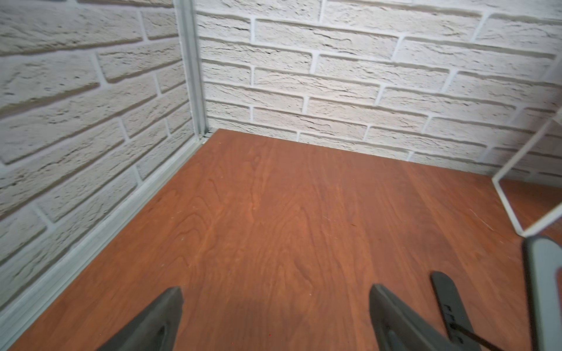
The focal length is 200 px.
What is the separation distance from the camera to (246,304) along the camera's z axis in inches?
9.32

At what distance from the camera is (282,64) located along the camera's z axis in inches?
19.44

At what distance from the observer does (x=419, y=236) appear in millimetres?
338

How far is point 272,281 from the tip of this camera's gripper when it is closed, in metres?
0.180

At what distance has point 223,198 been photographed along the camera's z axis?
1.201 feet

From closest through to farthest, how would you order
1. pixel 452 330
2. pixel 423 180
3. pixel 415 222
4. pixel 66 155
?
pixel 452 330 < pixel 66 155 < pixel 415 222 < pixel 423 180

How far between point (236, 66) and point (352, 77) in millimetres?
297

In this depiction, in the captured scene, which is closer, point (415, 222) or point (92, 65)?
point (92, 65)

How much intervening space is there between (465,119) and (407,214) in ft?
1.019

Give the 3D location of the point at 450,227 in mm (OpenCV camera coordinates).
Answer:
(318, 80, 360)

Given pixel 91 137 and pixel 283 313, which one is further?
pixel 91 137

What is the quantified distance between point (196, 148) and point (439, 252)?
0.544 m

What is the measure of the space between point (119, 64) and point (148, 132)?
0.121 m

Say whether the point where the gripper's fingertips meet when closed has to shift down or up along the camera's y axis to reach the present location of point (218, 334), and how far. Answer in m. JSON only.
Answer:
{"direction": "down", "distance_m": 0.104}

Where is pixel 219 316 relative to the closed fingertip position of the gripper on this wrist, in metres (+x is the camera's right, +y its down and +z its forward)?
(-0.066, 0.094, 0.129)

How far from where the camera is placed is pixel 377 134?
542 millimetres

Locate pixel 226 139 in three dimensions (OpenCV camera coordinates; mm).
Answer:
(-134, -103, 530)

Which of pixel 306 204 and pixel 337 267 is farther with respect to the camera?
pixel 306 204

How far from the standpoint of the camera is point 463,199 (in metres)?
0.426

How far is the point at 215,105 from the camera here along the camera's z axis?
0.582 meters

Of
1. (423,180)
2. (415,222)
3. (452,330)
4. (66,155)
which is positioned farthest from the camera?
(423,180)

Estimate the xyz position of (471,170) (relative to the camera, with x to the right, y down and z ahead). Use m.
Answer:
(0.533, -0.026, 0.538)

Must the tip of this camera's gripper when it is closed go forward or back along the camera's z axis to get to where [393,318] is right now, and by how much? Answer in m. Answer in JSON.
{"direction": "back", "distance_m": 0.019}

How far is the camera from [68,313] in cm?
21.4

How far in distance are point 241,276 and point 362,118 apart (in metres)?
0.472

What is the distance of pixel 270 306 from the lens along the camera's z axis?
237 mm

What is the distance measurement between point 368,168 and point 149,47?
0.520m
